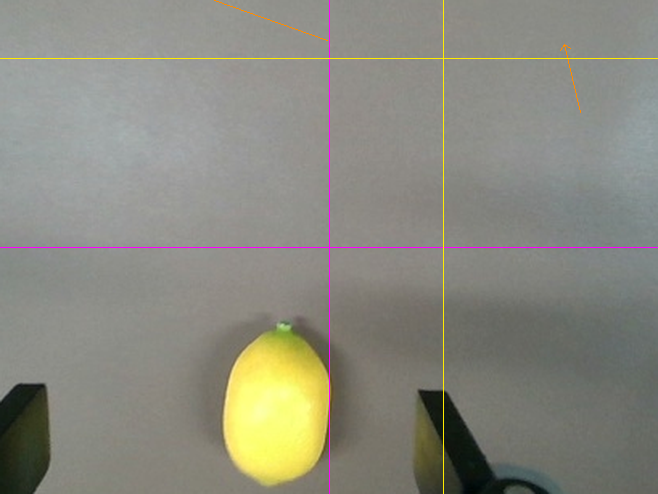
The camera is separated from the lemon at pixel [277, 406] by 13.7 inches.
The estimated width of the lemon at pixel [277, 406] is 2.5 inches.
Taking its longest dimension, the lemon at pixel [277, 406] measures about 3.6 inches.
